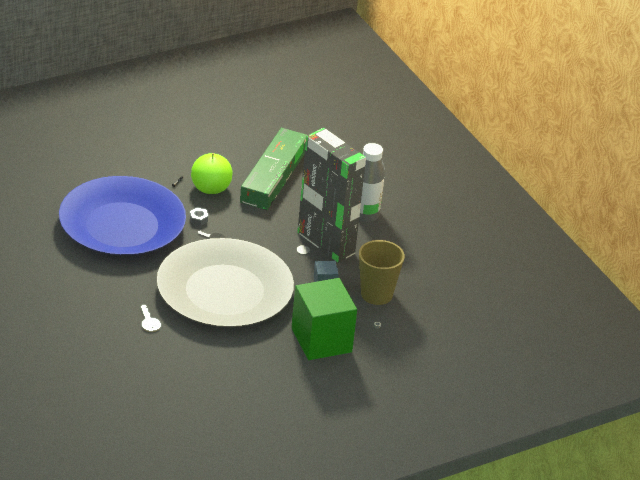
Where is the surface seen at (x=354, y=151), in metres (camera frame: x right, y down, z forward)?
(0.052, -0.134, 3.618)

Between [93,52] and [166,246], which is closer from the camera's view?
[166,246]

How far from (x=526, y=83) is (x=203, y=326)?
693 millimetres

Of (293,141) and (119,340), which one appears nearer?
(119,340)

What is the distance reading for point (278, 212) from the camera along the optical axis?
149.41 inches

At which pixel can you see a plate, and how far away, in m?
[225,282], 3.643 m

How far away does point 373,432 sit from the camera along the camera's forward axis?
3415mm

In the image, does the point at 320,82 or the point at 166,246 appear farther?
the point at 320,82

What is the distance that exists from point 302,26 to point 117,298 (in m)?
0.818

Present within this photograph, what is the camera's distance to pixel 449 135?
399.4 cm

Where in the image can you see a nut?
(198, 216)

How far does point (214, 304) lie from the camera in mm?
3601

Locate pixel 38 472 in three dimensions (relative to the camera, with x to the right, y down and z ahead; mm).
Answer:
(-388, 321, 3299)

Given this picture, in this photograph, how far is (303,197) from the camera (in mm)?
3708

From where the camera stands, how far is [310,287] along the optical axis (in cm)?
352.3

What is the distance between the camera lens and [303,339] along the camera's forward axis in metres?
3.529

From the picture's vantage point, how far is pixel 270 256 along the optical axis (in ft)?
12.066

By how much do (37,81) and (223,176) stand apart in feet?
1.423

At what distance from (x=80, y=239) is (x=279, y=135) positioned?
415 mm
